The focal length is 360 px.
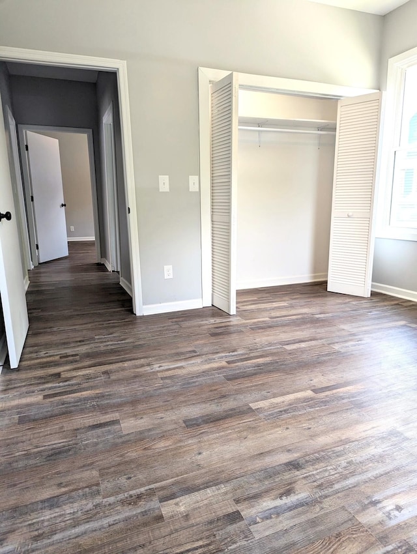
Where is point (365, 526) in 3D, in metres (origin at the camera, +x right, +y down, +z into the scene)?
(0.51, 0.81, 1.16)

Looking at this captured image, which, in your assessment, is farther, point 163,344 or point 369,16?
point 369,16

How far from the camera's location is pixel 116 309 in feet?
11.6

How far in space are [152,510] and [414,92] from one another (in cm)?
428

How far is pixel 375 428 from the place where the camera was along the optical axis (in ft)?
5.44

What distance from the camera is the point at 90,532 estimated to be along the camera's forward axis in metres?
1.15

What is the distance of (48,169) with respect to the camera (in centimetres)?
643

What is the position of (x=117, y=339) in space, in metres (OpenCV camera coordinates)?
(-0.71, 0.48, 2.78)

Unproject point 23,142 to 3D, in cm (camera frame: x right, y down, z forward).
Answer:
(-285, -207, 550)

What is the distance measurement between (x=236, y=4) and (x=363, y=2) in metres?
1.33

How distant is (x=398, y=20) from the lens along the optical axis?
3637 millimetres

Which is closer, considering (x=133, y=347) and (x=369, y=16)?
(x=133, y=347)

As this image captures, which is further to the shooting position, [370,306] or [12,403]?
[370,306]

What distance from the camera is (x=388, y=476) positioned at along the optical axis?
4.49ft

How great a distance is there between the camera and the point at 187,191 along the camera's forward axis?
330 centimetres

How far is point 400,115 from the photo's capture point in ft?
12.4

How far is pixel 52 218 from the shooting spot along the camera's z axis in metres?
6.50

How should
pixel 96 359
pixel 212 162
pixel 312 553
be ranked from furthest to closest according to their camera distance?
pixel 212 162 → pixel 96 359 → pixel 312 553

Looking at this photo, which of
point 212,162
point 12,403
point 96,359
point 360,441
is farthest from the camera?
point 212,162

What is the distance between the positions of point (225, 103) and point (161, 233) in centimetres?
124

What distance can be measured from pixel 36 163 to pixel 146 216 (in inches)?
154

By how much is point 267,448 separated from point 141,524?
601mm

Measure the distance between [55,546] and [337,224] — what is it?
3705 mm
